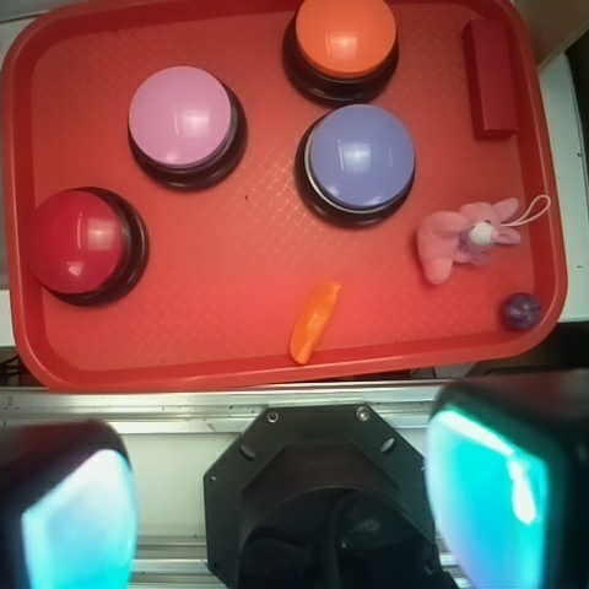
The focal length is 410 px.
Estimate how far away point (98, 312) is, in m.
0.29
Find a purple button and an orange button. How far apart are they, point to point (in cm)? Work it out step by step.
Purple button: pixel (358, 158), depth ~ 26.5 cm
Orange button: pixel (341, 41), depth ~ 26.8 cm
Offset in the image plane ~ 8.4 cm
Depth offset = 26.8 - 26.5 = 0.3 cm
Distance = sqrt(offset in the image plane**2 + depth offset**2) = sqrt(8.4**2 + 0.3**2) = 8.4 cm
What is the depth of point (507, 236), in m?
0.29
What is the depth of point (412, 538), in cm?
18.9
